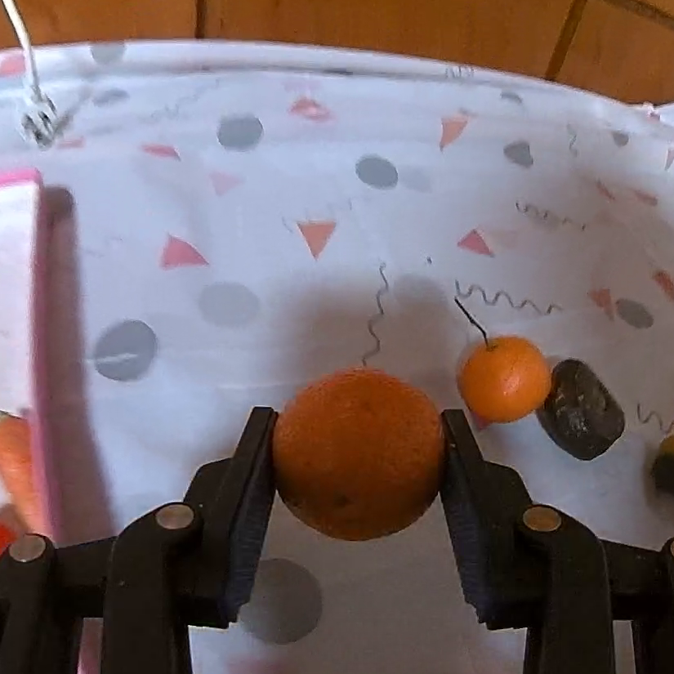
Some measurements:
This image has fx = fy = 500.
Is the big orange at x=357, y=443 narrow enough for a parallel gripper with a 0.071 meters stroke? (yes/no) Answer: yes
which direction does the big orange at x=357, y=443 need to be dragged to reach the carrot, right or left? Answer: left
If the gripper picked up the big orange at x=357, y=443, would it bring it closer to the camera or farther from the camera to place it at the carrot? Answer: farther
